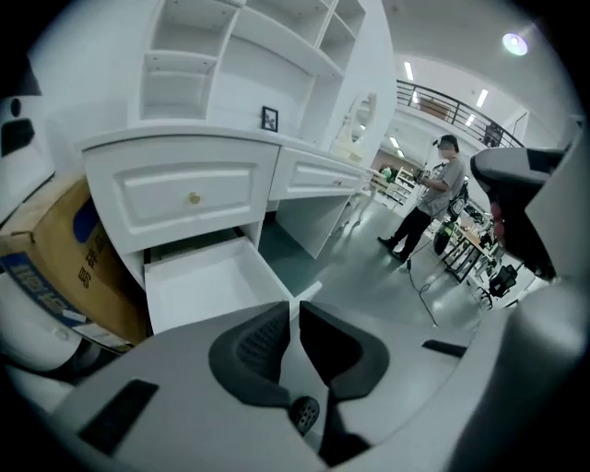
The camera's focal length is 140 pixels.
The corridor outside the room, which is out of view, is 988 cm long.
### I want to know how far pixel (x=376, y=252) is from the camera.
About 1.612 m

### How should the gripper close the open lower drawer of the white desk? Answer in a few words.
Push its front gently inward.

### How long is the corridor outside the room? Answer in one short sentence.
The corridor is 988 cm long.

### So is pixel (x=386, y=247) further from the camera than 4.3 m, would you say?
No

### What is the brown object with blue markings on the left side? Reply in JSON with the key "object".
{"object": "cardboard box"}

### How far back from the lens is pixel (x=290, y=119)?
About 0.848 m

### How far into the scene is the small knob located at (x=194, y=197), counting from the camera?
About 0.248 m

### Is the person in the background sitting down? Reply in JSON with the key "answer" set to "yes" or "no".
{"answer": "no"}

